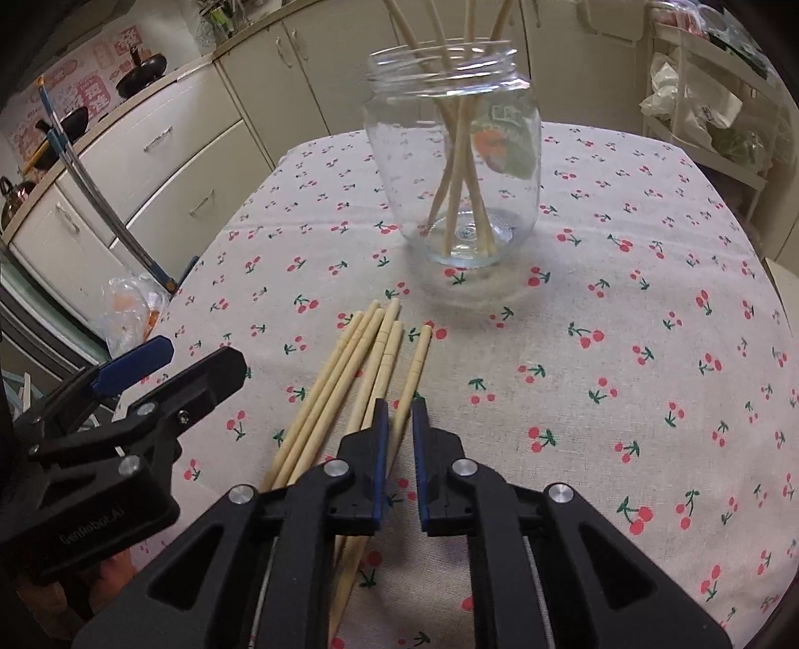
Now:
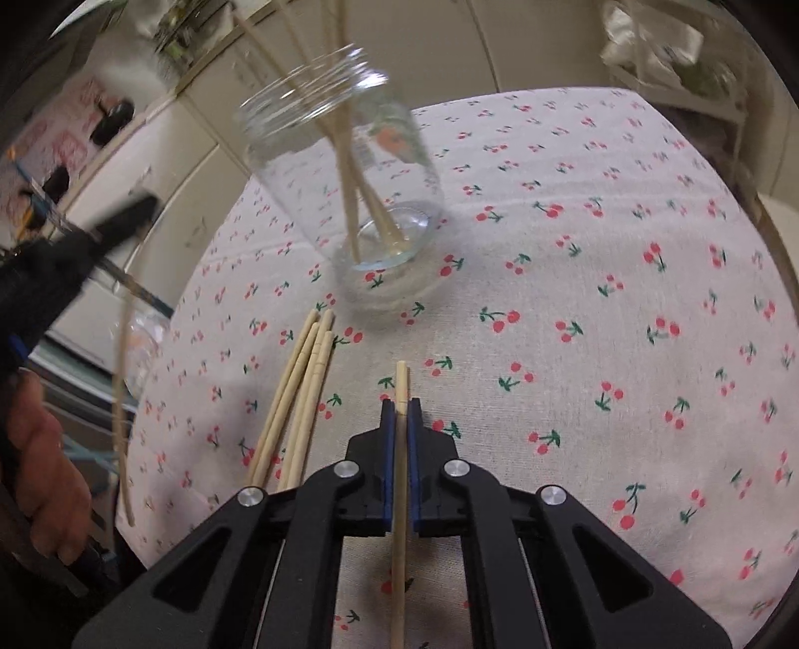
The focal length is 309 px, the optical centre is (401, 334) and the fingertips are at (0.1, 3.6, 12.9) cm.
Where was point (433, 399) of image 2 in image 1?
[529, 405]
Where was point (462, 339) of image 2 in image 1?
[553, 350]
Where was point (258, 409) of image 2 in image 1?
[306, 398]
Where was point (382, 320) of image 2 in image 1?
[467, 318]
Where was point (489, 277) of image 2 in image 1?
[574, 295]
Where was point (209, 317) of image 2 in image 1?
[237, 286]
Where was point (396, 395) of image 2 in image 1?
[488, 397]
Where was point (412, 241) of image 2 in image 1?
[498, 246]
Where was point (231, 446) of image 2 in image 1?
[262, 436]
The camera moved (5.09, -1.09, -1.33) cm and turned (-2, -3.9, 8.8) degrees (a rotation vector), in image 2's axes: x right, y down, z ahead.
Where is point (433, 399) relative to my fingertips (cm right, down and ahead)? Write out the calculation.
Same point in image 1: (529, 405)
Lens distortion: small
Without the rotation = (529, 405) rotated by (2, 3.9, -8.8) degrees = (562, 373)
Shift in x = 562 - 433 = 129 px
Pixels from centre = 562 - 401 = 161 px
Depth = (focal length * move right - pixels from centre * move ahead) / shift = (309 * 5.09 - 161 * (-1.33)) / 129 = (1572.81 - (-214.13)) / 129 = 1786.94 / 129 = 13.9 cm
Right of the camera = (x - centre x) * depth / focal length = (433 - 401) * 13.9 / 309 = 1.4 cm
Down from the camera = (y - centre y) * depth / focal length = (399 - 334) * 13.9 / 309 = 2.9 cm
From the fingertips = (right, down, depth) - fingertips = (1.4, 2.9, 13.9) - (0.1, 3.6, 12.9) = (1.3, -0.7, 1.0) cm
Between the fingers? maybe
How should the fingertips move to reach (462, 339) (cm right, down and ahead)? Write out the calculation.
Same point in image 1: (553, 350)
Lens distortion: too large to triangulate
Depth: about 13.7 cm
Right of the camera = (x - centre x) * depth / focal length = (462 - 401) * 13.7 / 309 = 2.7 cm
Down from the camera = (y - centre y) * depth / focal length = (339 - 334) * 13.7 / 309 = 0.2 cm
From the fingertips = (right, down, depth) - fingertips = (2.7, 0.2, 13.7) - (0.1, 3.6, 12.9) = (2.6, -3.4, 0.8) cm
Between the fingers? no
